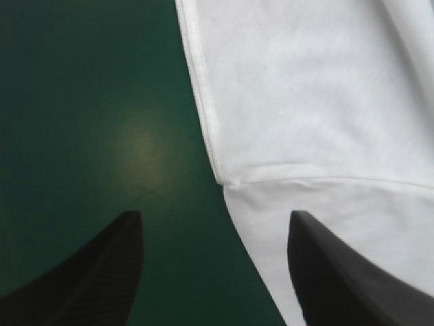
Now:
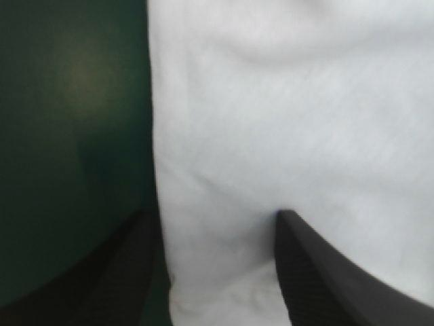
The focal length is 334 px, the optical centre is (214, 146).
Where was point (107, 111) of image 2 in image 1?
[107, 83]
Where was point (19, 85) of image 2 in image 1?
[64, 79]
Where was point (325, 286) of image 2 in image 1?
on the gripper
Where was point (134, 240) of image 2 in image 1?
on the gripper
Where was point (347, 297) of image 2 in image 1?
on the gripper
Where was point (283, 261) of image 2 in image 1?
on the gripper
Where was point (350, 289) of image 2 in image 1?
on the gripper
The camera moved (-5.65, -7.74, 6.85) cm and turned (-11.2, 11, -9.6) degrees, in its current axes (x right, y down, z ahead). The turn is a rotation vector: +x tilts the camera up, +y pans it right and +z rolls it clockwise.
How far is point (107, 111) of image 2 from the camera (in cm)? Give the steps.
In image 1: (107, 83)
Lens distortion: small
Without the rotation = (107, 83) rotated by (11.2, -11, 9.6) degrees = (41, -23)
Disparity in y = -23 - 111 = -134 px
Pixels from centre = -23 - 146 = -169 px
Depth = (focal length · move down - pixels from centre · move ahead) / disparity = (334 · (-7.74) - (-169) · 6.85) / (-134) = (-2585.16 - (-1157.65)) / (-134) = -1427.51 / (-134) = 10.7 cm
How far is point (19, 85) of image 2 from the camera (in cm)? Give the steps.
In image 1: (64, 79)
Lens distortion: small
Without the rotation = (64, 79) rotated by (11.2, -11, 9.6) degrees = (-14, -41)
Disparity in y = -41 - 85 = -126 px
Pixels from centre = -41 - 146 = -187 px
Depth = (focal length · move down - pixels from centre · move ahead) / disparity = (334 · (-7.74) - (-187) · 6.85) / (-126) = (-2585.16 - (-1280.95)) / (-126) = -1304.21 / (-126) = 10.4 cm
